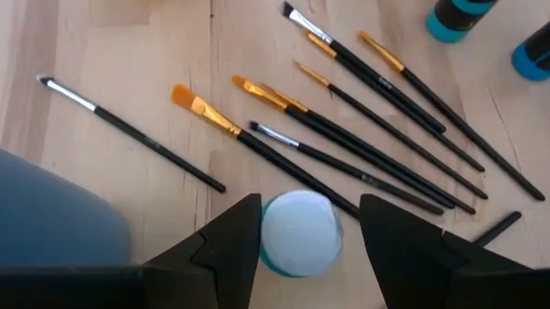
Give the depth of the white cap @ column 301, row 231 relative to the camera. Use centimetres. 9.4 cm.
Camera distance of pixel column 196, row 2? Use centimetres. 23.8 cm.
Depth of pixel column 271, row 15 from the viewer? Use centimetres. 23.6 cm.
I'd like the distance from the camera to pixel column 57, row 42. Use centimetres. 22.6 cm.
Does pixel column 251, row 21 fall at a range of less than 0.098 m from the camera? No.
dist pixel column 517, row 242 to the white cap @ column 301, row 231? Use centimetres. 18.2 cm.
